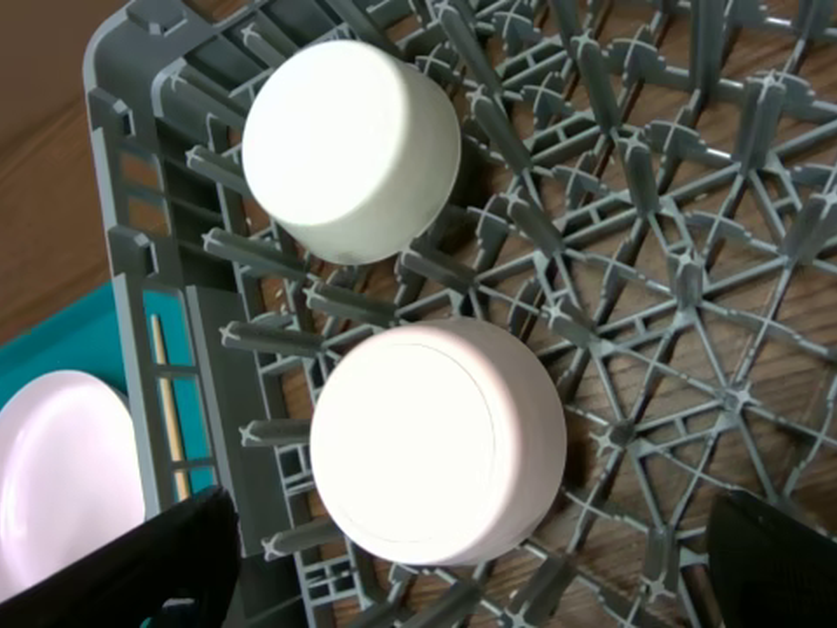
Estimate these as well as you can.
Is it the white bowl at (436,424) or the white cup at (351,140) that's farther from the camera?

white cup

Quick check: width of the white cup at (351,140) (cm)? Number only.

11.1

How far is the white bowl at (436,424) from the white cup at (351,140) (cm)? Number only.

13.8

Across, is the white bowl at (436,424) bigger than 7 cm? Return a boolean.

True

